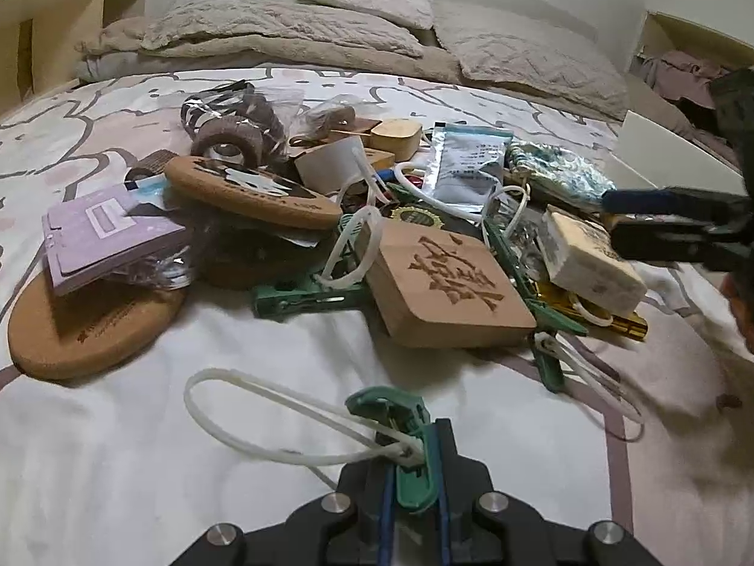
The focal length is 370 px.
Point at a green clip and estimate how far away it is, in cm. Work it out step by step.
Location: (281, 300)
Edges: (308, 275), (313, 312)
Size in pixels = sqrt((313 - 308)^2 + (312 - 275)^2) = 37 px
Real size ≈ 1.6 cm
Depth = focal length * real size / size in pixels = 370 * 1.6 / 37 = 16.0 cm
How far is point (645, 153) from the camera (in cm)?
34.1
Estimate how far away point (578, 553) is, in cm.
6.3
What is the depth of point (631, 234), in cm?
13.8
